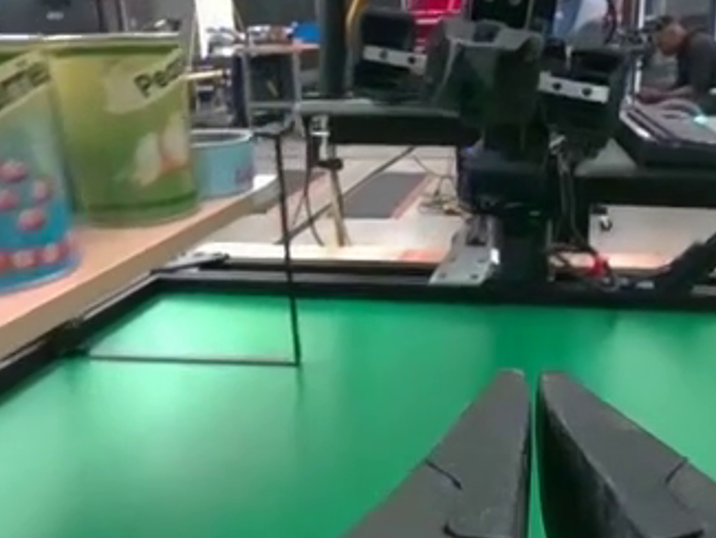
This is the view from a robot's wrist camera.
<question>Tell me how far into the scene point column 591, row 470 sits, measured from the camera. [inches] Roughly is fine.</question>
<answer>3 inches</answer>
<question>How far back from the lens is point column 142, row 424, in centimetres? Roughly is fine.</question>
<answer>49 centimetres</answer>
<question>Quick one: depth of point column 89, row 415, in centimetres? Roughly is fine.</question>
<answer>51 centimetres</answer>
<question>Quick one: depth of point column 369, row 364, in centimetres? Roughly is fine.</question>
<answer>56 centimetres</answer>
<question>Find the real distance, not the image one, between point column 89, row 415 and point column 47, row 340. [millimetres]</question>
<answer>119 millimetres</answer>
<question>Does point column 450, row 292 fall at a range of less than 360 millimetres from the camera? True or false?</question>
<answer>False</answer>
